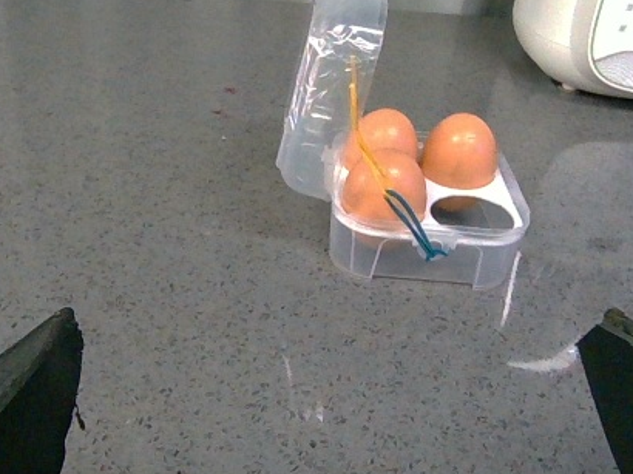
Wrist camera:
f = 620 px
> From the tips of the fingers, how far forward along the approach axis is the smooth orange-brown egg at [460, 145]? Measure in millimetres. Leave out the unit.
224
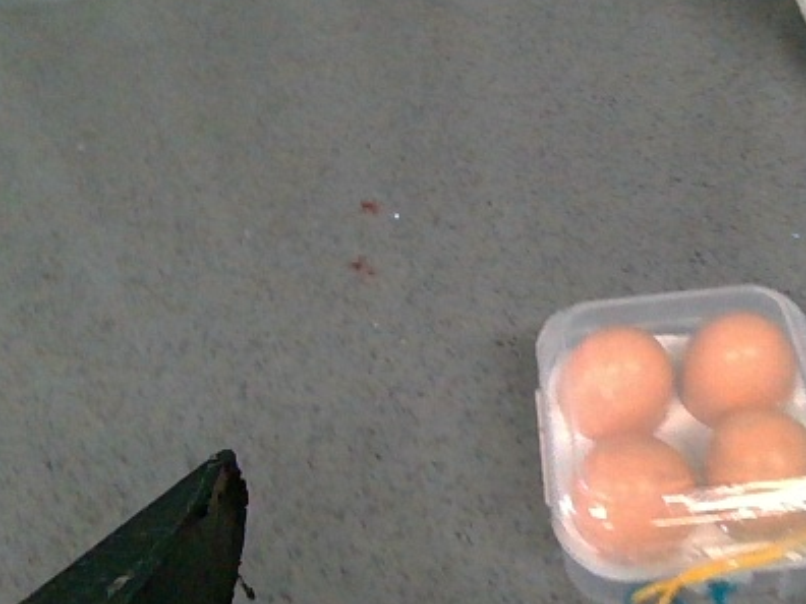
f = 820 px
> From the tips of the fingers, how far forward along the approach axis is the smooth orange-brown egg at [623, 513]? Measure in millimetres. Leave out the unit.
109
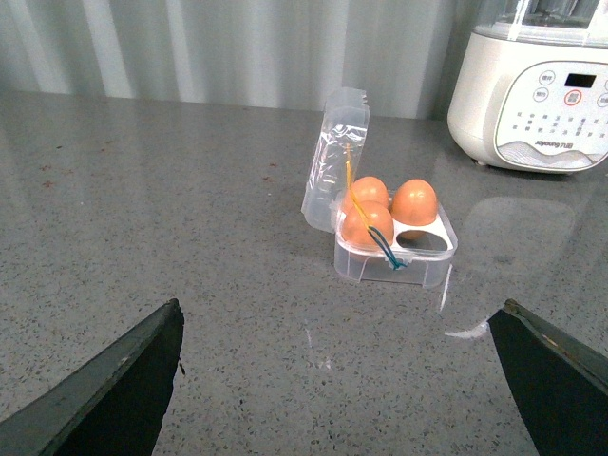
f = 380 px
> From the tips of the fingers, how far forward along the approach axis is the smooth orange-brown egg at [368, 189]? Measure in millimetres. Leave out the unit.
228
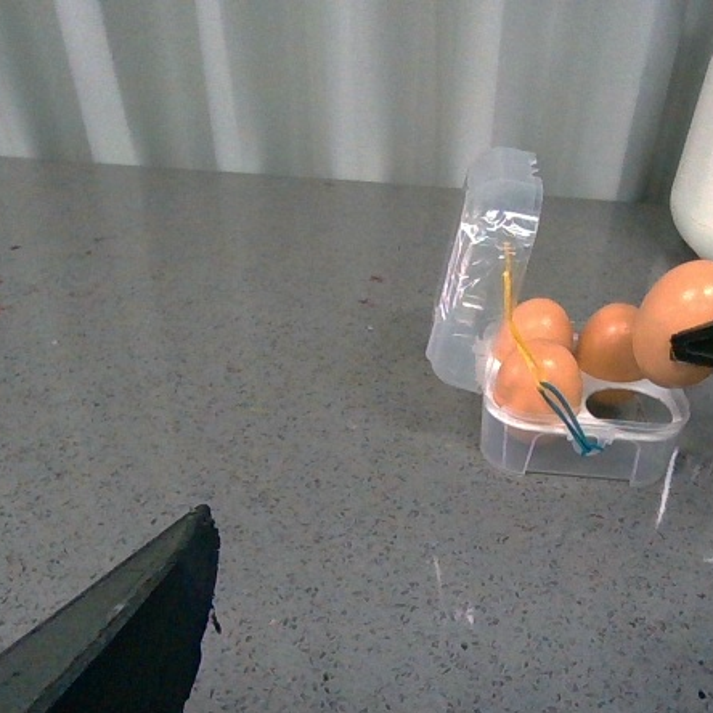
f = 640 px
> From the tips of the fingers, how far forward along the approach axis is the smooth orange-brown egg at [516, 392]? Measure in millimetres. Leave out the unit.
183
